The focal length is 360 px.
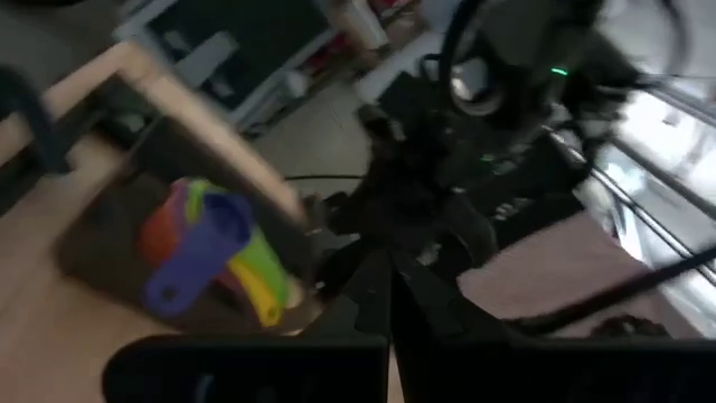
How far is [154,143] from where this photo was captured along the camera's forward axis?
295 mm

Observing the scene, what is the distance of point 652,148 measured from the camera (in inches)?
146.53

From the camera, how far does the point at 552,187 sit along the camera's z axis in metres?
0.50

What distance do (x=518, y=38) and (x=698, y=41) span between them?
363.2 centimetres

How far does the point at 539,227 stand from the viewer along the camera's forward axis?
10.004 ft

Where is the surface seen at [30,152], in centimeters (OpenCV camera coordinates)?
(-23.4, -3.7, 25.5)

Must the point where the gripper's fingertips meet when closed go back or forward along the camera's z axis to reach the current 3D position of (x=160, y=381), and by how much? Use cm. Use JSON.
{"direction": "back", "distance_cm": 7.5}

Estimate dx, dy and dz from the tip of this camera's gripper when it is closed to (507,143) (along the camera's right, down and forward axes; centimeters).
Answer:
(10.7, -6.8, 17.9)

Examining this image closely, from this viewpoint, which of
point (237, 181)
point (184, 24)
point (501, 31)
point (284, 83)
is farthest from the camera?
point (284, 83)

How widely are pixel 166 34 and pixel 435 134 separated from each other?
4.805 feet

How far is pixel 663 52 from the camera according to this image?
2.97 meters

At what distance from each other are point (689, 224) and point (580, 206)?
5.706 ft

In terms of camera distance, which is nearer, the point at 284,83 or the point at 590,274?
the point at 284,83

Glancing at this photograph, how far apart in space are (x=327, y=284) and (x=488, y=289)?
107.84 inches

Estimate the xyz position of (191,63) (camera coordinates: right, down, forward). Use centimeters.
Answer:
(-65.4, -55.0, 139.7)

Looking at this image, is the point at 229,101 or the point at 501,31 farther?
the point at 229,101

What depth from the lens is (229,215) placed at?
1.053 ft

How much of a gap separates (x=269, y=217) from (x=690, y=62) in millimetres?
3778

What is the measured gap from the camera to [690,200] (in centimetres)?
352.5

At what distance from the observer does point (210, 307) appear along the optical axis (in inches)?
11.18

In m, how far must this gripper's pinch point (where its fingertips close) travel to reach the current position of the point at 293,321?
0.25

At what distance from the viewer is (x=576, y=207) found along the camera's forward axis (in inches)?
118.00

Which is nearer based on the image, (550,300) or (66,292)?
(66,292)

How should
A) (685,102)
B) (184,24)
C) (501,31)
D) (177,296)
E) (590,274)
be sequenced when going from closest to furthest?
(501,31) < (177,296) < (184,24) < (590,274) < (685,102)

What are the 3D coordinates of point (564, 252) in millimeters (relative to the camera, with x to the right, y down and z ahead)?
(1601, 371, 2825)

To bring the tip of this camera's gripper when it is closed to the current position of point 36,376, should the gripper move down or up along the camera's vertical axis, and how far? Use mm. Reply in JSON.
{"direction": "down", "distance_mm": 80}

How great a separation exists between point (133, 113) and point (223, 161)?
0.342 ft
